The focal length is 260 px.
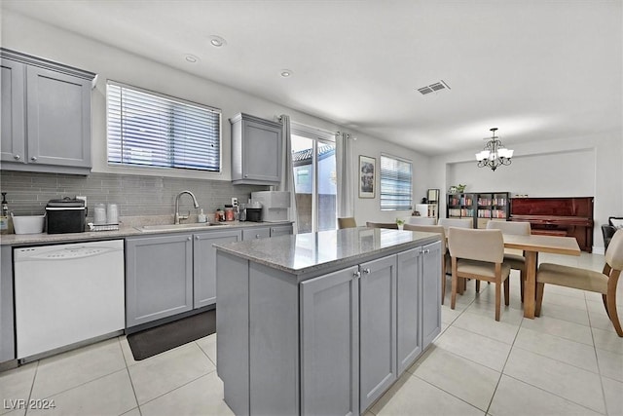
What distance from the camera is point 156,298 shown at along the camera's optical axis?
2.33 meters

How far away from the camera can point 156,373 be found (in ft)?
5.76

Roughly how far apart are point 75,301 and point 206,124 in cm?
223

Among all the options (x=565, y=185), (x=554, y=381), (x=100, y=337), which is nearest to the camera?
(x=554, y=381)

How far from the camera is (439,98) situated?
373cm

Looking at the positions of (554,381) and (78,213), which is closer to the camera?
(554,381)

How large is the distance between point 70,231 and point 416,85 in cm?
393

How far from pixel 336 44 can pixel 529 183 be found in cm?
696

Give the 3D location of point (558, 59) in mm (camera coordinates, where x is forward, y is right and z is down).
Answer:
(2695, 2573, -1543)

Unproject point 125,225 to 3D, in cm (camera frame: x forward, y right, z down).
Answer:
(263, -190, 18)

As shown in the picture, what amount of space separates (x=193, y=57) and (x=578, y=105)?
542cm

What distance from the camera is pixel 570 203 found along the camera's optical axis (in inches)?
239

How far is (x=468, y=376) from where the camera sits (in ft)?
5.61

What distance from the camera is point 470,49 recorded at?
2.53 metres

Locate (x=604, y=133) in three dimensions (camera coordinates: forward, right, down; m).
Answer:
(5.46, 6.20, -1.56)

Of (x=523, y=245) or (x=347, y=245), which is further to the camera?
(x=523, y=245)

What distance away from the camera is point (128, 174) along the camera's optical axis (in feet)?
8.73

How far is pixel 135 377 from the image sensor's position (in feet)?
5.63

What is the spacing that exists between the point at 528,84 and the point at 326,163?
2989 millimetres

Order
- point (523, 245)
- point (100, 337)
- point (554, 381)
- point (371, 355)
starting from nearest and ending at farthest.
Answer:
point (371, 355)
point (554, 381)
point (100, 337)
point (523, 245)

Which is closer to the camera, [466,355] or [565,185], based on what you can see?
[466,355]

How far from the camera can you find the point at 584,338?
2.17 meters

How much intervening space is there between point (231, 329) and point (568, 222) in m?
7.74
